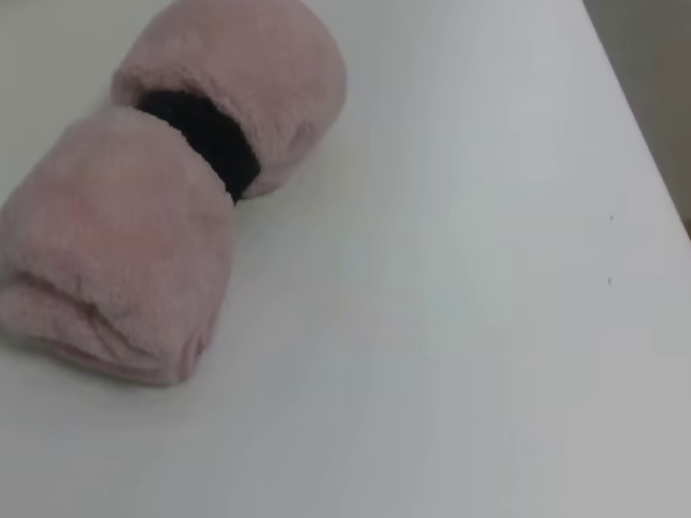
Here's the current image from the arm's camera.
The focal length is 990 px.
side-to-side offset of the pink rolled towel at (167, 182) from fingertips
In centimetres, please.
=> 4.6cm left
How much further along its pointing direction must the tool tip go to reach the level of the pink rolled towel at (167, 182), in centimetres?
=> About 24.9cm
